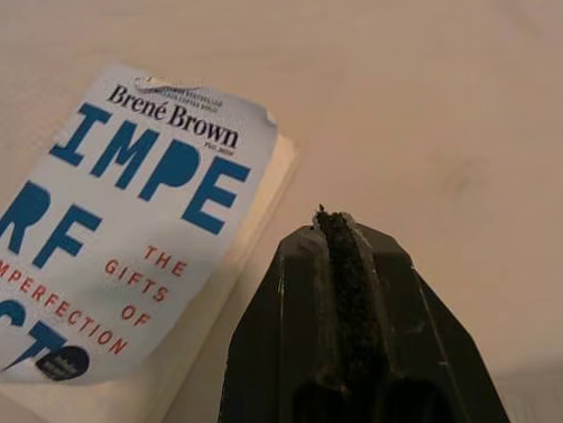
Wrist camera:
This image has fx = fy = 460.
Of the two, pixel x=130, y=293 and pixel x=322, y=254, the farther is pixel x=130, y=293.
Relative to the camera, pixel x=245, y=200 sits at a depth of 23cm.
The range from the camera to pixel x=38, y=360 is 21cm.
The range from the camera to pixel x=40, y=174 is 26cm.
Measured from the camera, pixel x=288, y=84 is 28cm away.
